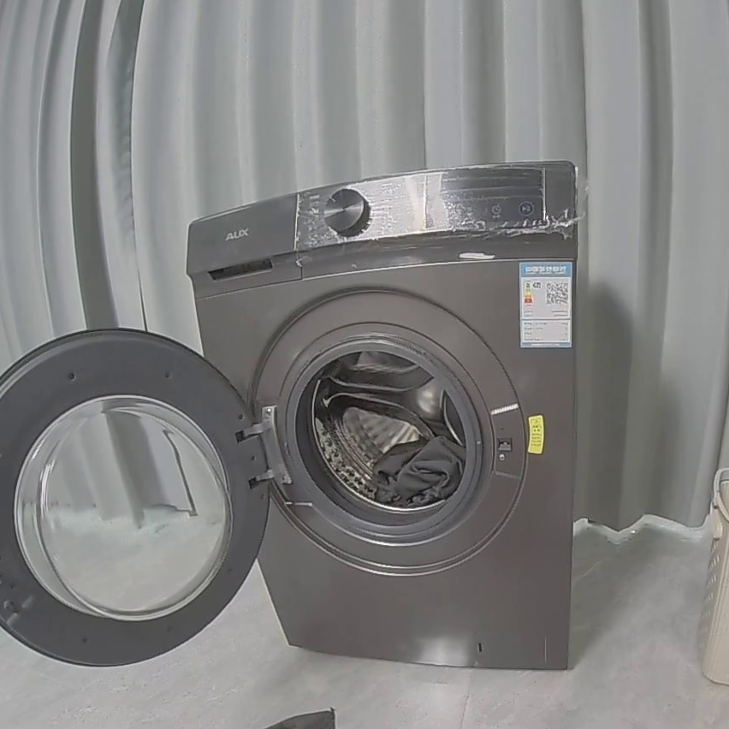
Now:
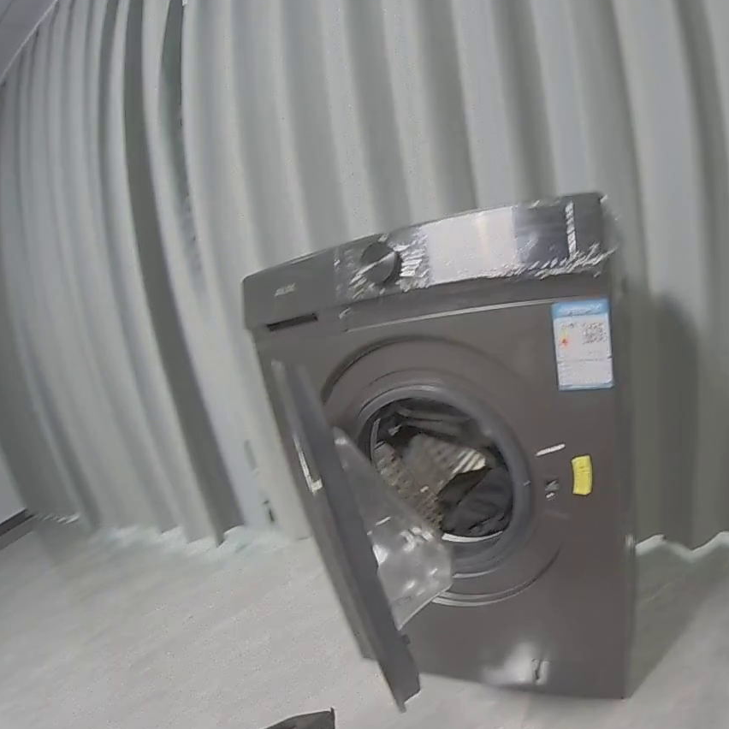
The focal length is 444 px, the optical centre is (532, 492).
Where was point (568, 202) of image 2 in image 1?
[542, 167]
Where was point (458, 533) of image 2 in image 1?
[397, 503]
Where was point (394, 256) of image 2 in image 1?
[361, 204]
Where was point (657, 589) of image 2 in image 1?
[589, 567]
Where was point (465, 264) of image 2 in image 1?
[434, 217]
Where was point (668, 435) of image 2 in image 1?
[599, 418]
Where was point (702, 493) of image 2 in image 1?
[629, 475]
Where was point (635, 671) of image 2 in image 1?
[575, 642]
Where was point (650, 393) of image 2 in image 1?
[587, 375]
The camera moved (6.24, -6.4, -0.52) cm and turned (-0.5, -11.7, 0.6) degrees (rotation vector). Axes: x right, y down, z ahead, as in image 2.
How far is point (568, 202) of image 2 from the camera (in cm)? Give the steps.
Match in image 1: (542, 167)
Lens distortion: too large to triangulate
Depth ≈ 47.3 cm
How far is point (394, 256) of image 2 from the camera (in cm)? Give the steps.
Match in image 1: (361, 204)
Lens distortion: too large to triangulate
Depth ≈ 53.5 cm
